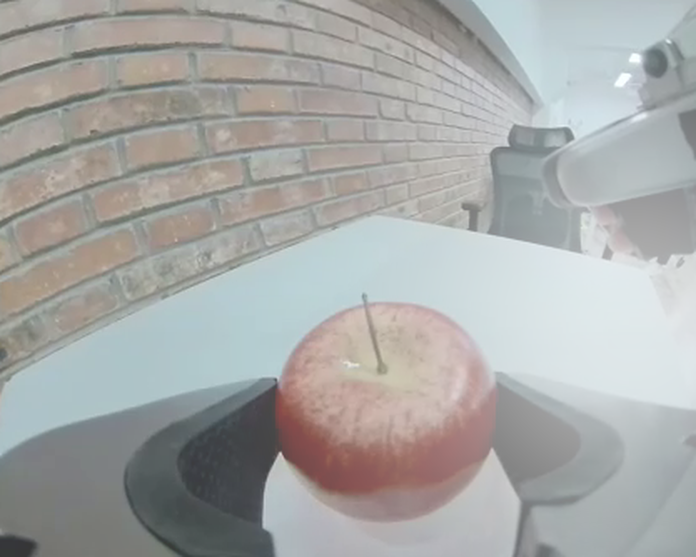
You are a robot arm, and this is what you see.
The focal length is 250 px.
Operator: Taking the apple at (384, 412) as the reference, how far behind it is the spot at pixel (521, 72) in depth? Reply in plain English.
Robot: Something like 0.983 m.
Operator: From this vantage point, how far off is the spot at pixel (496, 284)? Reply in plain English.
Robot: The camera is 0.285 m from the spot at pixel (496, 284).
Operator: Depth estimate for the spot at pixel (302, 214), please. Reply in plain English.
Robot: Approximately 0.483 m.
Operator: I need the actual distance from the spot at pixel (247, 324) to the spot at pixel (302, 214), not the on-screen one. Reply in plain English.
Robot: Roughly 0.267 m in a straight line.
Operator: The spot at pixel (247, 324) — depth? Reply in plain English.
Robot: Its depth is about 0.285 m.
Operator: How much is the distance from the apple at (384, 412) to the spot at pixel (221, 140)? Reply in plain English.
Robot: Straight line: 0.424 m.
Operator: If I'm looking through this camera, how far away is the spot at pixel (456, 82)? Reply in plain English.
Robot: 0.741 m.
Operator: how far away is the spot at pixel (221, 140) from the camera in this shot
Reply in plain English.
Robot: It's 0.343 m away.
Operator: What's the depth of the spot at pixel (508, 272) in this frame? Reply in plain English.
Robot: The camera is 0.305 m from the spot at pixel (508, 272).
